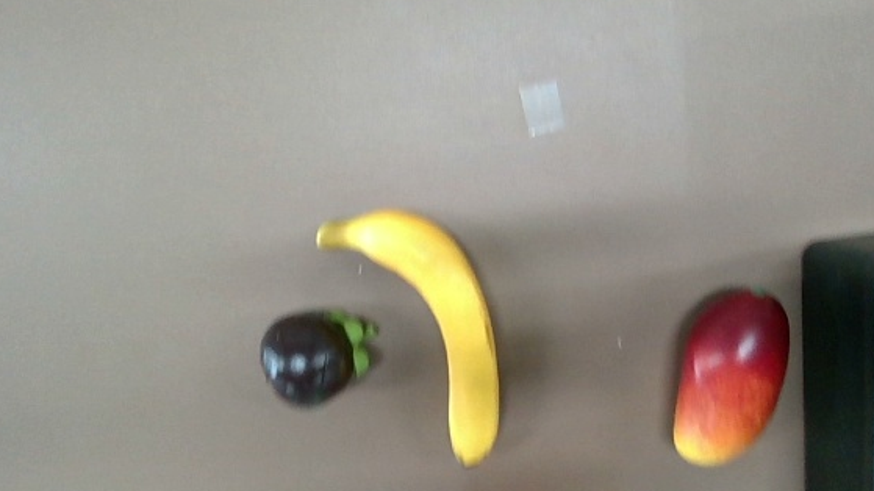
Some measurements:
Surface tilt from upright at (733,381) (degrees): 72
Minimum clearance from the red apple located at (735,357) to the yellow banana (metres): 0.117
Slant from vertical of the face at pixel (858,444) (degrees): 5
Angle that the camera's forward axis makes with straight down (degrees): 11
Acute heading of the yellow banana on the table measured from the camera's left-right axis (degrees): 57
